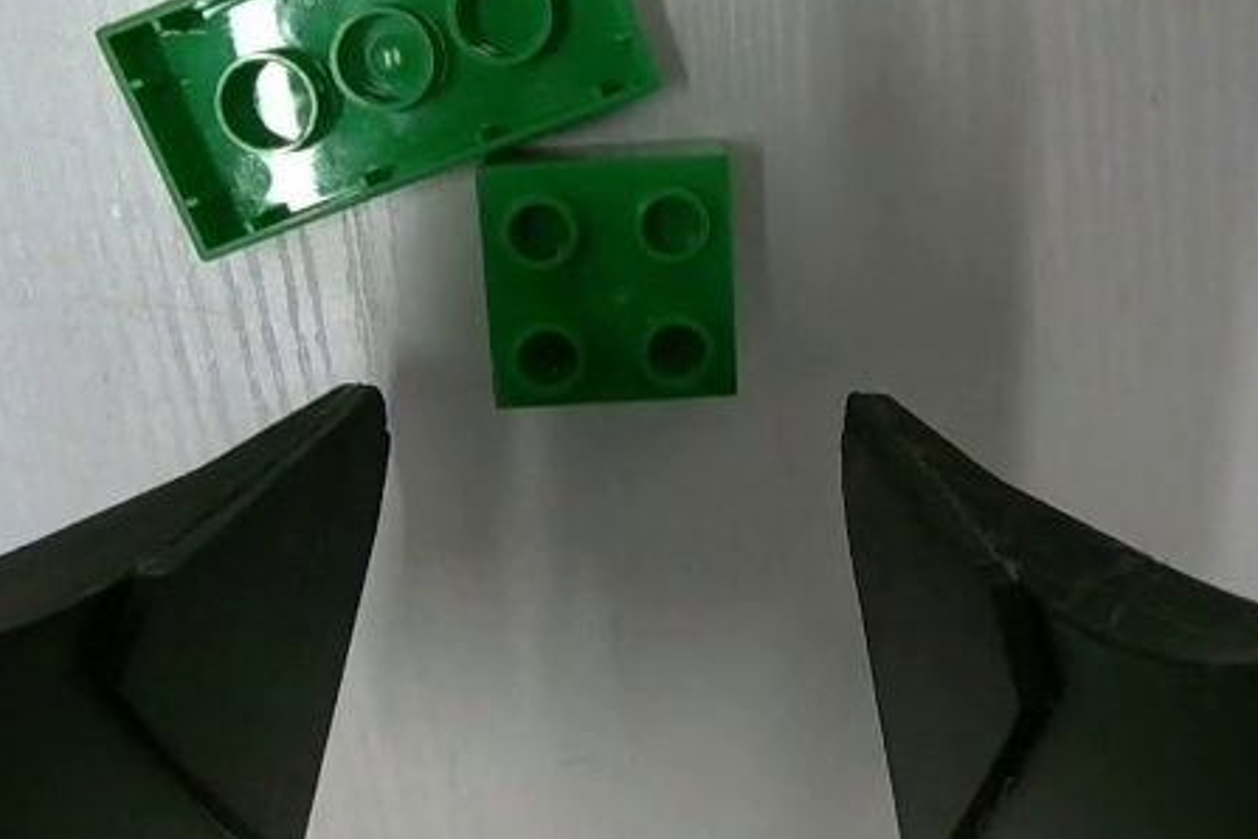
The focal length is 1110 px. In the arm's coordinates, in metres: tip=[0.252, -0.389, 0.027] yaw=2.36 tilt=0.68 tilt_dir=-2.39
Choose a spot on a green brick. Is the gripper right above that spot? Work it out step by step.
Green brick: pixel (460, 26)
Where the gripper would land: (609, 416)
Gap right in the picture ≈ -0.018 m
Gap up in the picture ≈ 0.051 m
Picture right, in the arm's axes = (cos(yaw), sin(yaw)) = (cos(2.36), sin(2.36)) = (-0.710, 0.704)
Picture up, in the arm's axes = (-sin(yaw), cos(yaw)) = (-0.704, -0.710)
Move = gap right × picture right + gap up × picture up = -0.018 × (-0.710, 0.704) + 0.051 × (-0.704, -0.710) = (-0.023, -0.049) m
Goal = tip + move = (0.252, -0.389) + (-0.023, -0.049) = (0.229, -0.438) m
Length of the move = √((-0.023)² + (-0.049)²) = 0.054 m
Lined up (within 0.02 m)? 0.054 ≥ 0.02, so no
